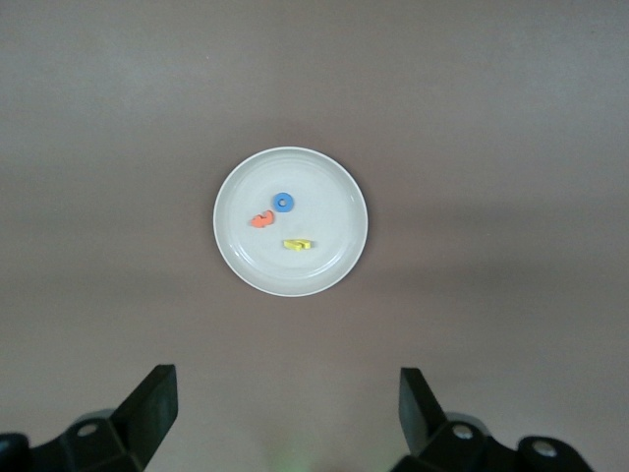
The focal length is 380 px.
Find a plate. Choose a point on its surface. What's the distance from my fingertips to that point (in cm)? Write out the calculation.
Where the fingertips would meet: at (291, 376), depth ≈ 16.4 cm
Plate: at (291, 208), depth ≈ 50.3 cm
Ahead = object depth - fingertip depth = 50.3 - 16.4 = 33.9 cm
Right of the fingertips ≈ -2.3 cm
Down from the fingertips ≈ -9.7 cm
Distance = sqrt(ahead^2 + right^2 + down^2) = sqrt(33.9^2 + (-2.3)^2 + (-9.7)^2) = 35.3 cm
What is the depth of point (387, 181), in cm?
49.8
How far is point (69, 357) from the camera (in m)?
0.579
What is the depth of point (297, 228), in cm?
51.2
